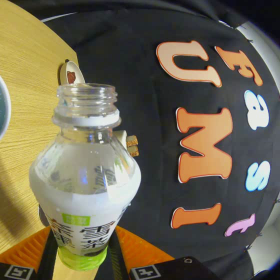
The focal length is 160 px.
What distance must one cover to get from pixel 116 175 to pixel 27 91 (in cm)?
31.0

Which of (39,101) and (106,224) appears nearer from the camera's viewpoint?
(106,224)

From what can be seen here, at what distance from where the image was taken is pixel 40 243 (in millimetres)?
81

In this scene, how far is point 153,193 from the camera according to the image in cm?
73.8

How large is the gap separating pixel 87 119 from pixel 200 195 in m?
0.823

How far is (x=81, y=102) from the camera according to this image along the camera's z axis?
2.54 inches

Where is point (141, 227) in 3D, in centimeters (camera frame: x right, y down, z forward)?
(4.0, 50.8, 74.6)

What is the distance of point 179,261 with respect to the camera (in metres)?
0.070

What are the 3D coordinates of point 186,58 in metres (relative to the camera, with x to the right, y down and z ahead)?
(0.280, -0.471, 0.721)

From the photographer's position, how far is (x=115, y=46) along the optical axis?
71.0 cm

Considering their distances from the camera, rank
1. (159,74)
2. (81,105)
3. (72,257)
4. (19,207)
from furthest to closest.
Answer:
(159,74) > (19,207) > (72,257) > (81,105)

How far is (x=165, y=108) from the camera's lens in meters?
0.727

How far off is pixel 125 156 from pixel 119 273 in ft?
0.261

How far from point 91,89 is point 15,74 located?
0.930 feet

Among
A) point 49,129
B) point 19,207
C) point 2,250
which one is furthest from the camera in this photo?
point 49,129

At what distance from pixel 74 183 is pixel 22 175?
0.232 m

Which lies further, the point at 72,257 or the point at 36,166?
the point at 72,257

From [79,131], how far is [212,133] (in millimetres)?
766

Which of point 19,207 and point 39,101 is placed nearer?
point 19,207

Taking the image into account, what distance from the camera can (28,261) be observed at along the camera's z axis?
5.4 centimetres

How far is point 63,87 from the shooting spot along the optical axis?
63 millimetres

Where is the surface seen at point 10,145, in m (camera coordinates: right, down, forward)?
(-0.202, 0.004, 0.201)

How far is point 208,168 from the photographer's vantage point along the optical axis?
0.739 m
